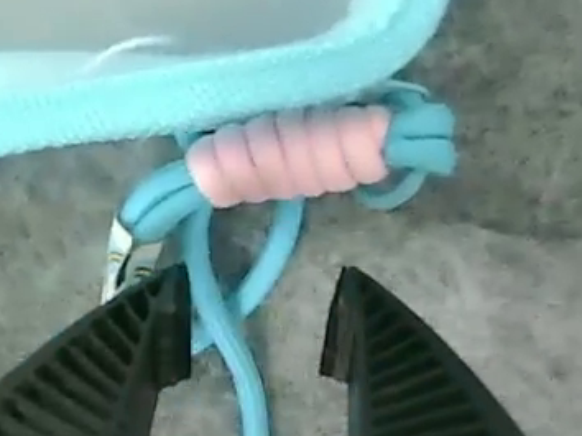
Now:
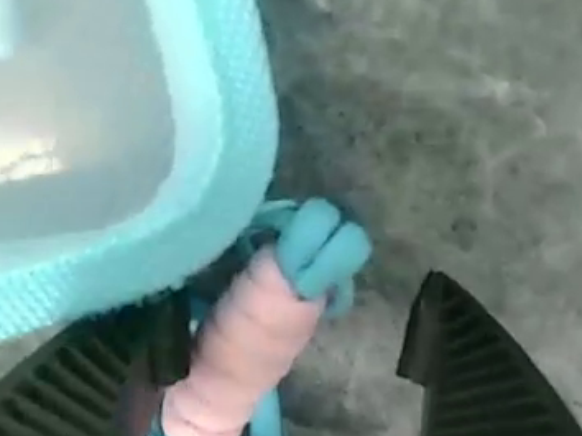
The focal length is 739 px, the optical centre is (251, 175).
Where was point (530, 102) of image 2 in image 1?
out of view
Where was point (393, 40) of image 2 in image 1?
out of view
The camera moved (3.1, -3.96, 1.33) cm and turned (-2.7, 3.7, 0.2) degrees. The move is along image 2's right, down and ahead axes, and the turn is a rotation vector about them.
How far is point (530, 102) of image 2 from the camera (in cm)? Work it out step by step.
In image 1: out of view, so can't triangulate
Estimated depth ≈ 11.7 cm
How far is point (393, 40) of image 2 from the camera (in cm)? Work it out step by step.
In image 1: out of view, so can't triangulate
Estimated depth ≈ 11.5 cm
